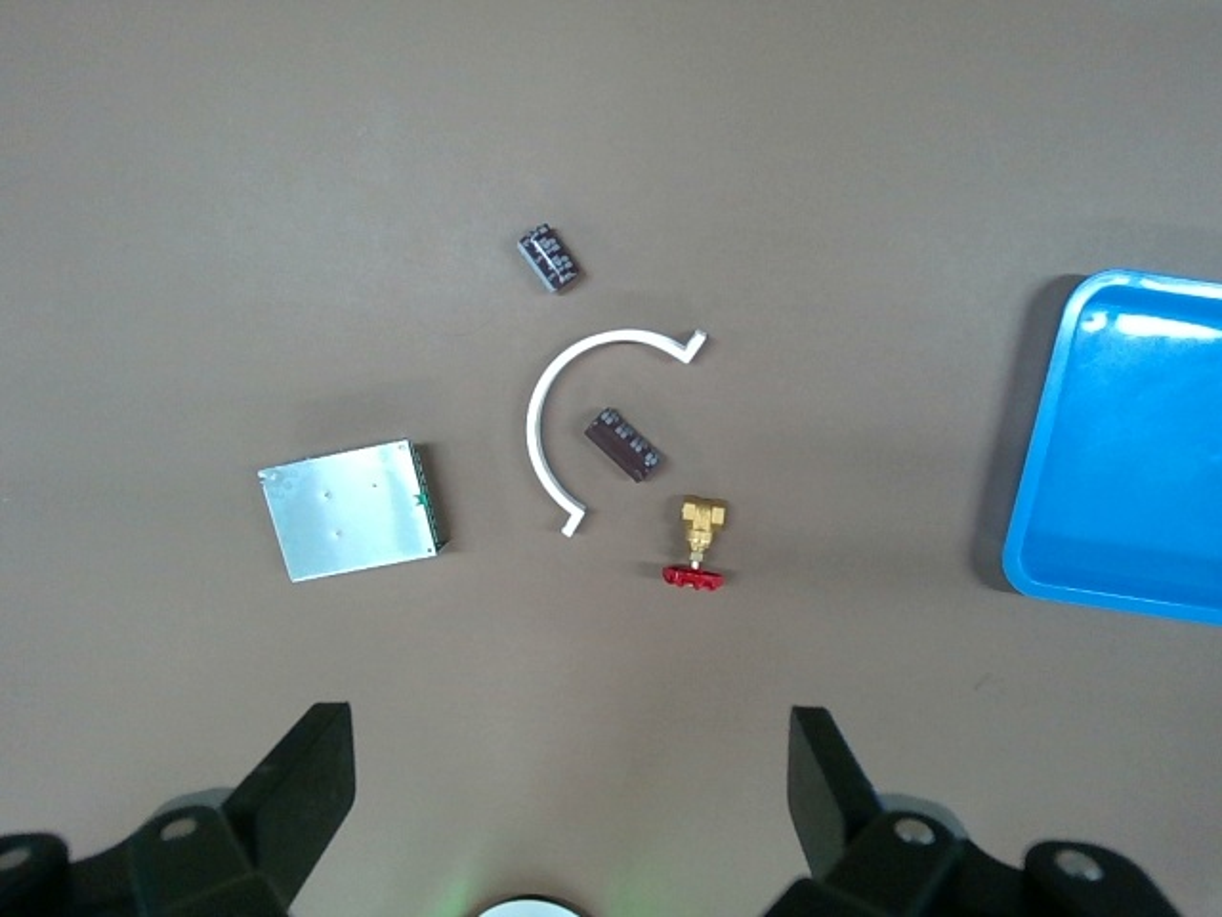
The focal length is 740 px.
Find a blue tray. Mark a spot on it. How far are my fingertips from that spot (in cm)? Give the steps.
Where the fingertips would meet: at (570, 746), depth: about 16.4 cm
Blue tray: at (1032, 478), depth: about 58.0 cm
Forward = object depth - fingertip depth = 58.0 - 16.4 = 41.6 cm
Right of the fingertips: about 33.8 cm
Down from the fingertips: about -5.3 cm
Distance = sqrt(forward^2 + right^2 + down^2) = sqrt(41.6^2 + 33.8^2 + (-5.3)^2) = 53.9 cm
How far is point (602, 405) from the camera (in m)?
0.618
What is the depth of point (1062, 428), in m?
0.603
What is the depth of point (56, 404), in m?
0.636
